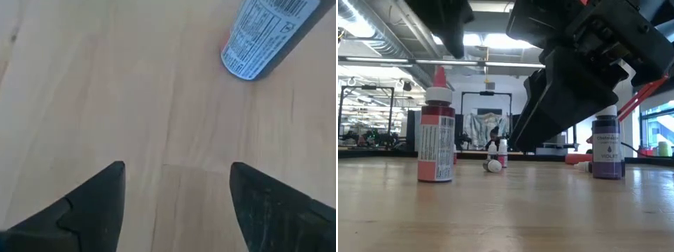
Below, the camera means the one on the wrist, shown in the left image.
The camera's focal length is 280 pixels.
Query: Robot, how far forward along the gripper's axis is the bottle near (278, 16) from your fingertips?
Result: 2.8 cm.
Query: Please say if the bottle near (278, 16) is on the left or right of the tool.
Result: Right.
